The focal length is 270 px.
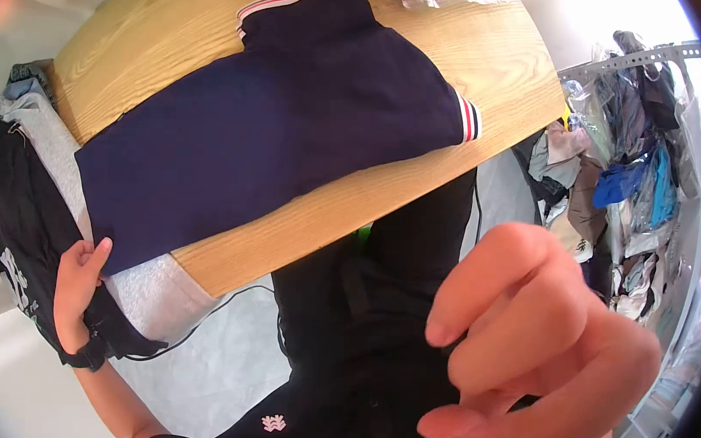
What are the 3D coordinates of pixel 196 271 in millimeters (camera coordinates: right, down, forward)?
(-193, 68, 292)

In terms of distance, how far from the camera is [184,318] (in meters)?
0.296

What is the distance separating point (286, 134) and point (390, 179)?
127 millimetres

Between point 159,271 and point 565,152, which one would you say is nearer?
point 159,271

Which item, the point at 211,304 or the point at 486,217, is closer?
the point at 211,304

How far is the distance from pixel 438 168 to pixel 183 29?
1.292ft

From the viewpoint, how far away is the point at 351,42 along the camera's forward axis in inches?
9.58

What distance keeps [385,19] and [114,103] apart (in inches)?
15.80

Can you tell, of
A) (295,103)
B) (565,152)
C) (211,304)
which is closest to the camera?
(295,103)

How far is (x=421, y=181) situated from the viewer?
308 millimetres

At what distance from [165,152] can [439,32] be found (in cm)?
38.4

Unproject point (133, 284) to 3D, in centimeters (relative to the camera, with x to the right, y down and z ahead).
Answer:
(-30.2, 9.5, 27.2)

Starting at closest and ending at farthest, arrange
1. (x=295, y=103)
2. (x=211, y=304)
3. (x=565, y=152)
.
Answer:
(x=295, y=103) < (x=211, y=304) < (x=565, y=152)

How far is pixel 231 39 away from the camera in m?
0.248

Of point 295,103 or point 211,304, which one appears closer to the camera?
point 295,103

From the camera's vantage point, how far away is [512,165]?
109.9 cm

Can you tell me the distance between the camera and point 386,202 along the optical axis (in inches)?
12.09

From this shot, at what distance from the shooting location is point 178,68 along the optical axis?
0.809 ft

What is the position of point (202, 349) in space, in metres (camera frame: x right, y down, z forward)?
(-0.773, 0.704, 1.128)

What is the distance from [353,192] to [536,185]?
1091 millimetres

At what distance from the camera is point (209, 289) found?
0.298 meters

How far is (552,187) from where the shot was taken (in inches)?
36.41

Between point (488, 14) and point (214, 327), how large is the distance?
57.63 inches
